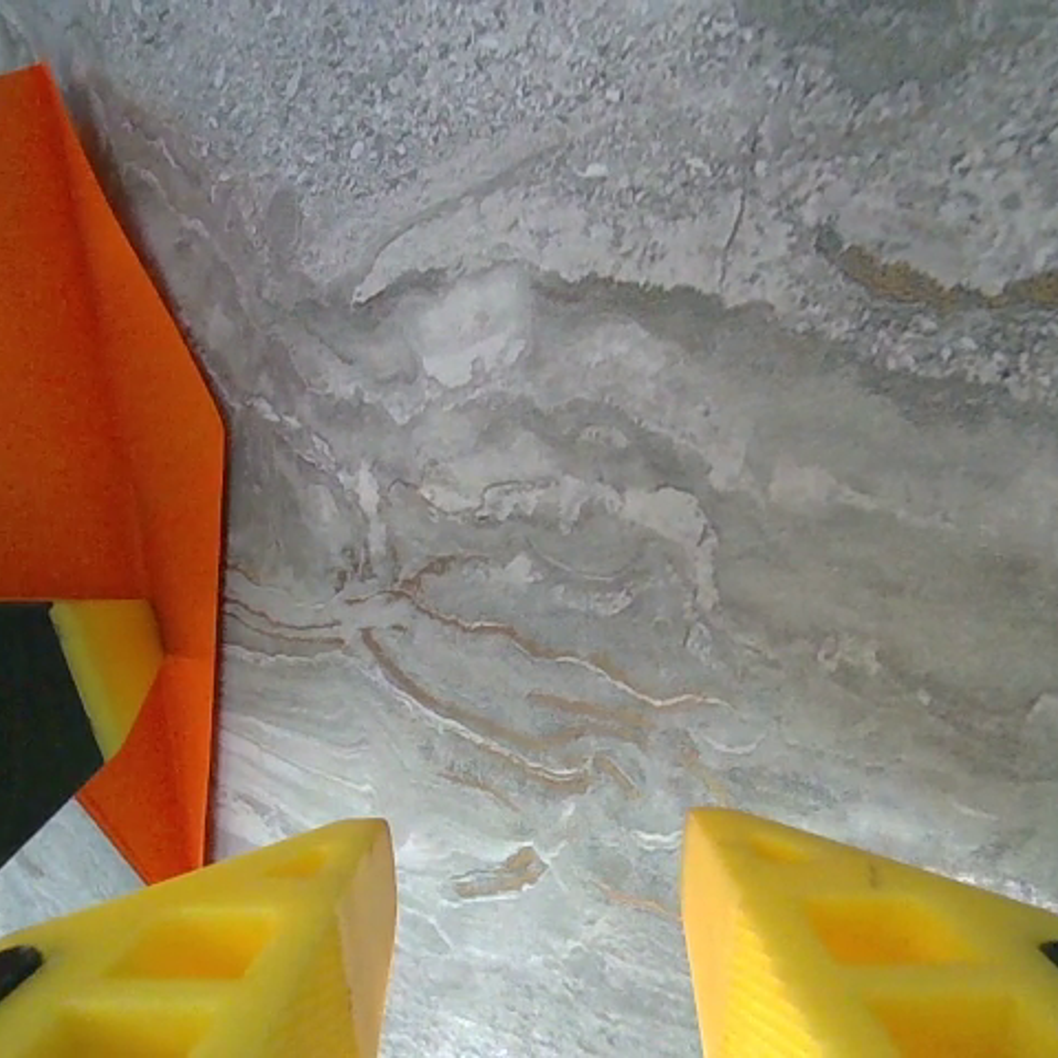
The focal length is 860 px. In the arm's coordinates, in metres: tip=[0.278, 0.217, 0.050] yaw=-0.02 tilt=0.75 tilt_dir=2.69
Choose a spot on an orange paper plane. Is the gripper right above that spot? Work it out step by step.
Orange paper plane: at (25, 428)
Going straight down, the gripper lands at: (700, 752)
Offset right in the picture: about -0.158 m
Offset up in the picture: about 0.044 m
Picture right, in the arm's axes = (cos(yaw), sin(yaw)) = (cos(-0.02), sin(-0.02)) = (1.000, -0.020)
Picture up, in the arm's axes = (-sin(yaw), cos(yaw)) = (0.020, 1.000)
Move = offset right * picture right + offset up * picture up = -0.158 * (1.000, -0.020) + 0.044 * (0.020, 1.000) = (-0.157, 0.047) m
Target = tip + move = (0.278, 0.217) + (-0.157, 0.047) = (0.121, 0.264) m
Distance to move = sqrt((-0.157)^2 + 0.047^2) = 0.164 m
Lined up (within 0.02 m)? 0.164 >= 0.02, so no
